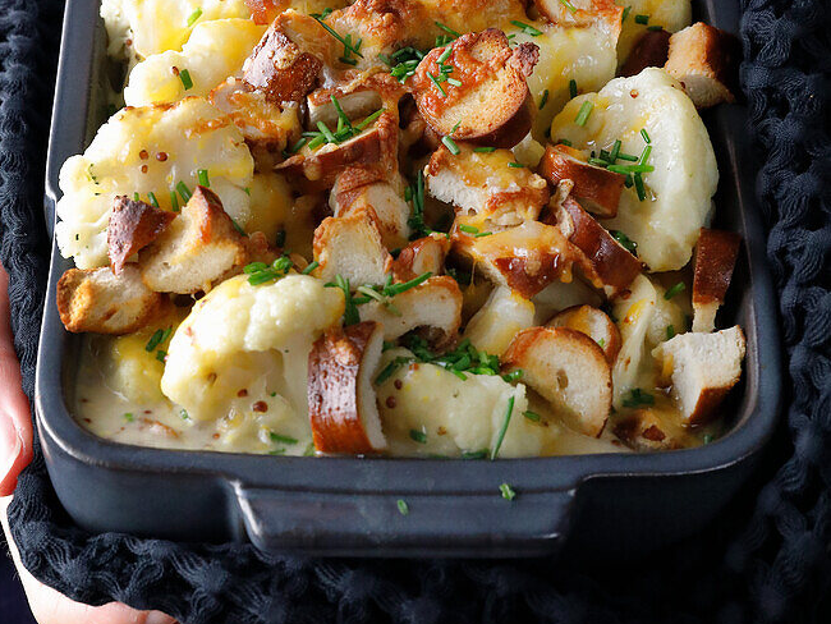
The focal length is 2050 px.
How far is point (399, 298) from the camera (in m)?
0.561
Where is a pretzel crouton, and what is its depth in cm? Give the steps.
Position in the image: (193, 248)
Endpoints: (148, 288), (228, 215)
Apparent size = sqrt((228 - 148)^2 + (288 - 215)^2) = 108 px
Physical size: about 3.0 cm
Distance from the camera = focal length * physical size / apparent size = 2050 * 3.0 / 108 = 56.9 cm
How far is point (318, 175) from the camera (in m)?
0.589
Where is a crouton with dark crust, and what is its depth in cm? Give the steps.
Position in the image: (345, 391)
Endpoints: (344, 453), (347, 326)
Apparent size = sqrt((347 - 344)^2 + (453 - 326)^2) = 127 px
Physical size: about 3.3 cm
Distance from the camera = focal length * physical size / apparent size = 2050 * 3.3 / 127 = 53.3 cm
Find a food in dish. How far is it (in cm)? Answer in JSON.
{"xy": [400, 148], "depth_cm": 61.2}
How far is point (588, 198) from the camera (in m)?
0.591
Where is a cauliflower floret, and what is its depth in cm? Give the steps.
Position in the image: (666, 159)
Endpoints: (616, 78), (689, 256)
Apparent size = sqrt((689 - 616)^2 + (256 - 78)^2) = 192 px
Physical size: about 5.6 cm
Distance from the camera = focal length * physical size / apparent size = 2050 * 5.6 / 192 = 59.8 cm
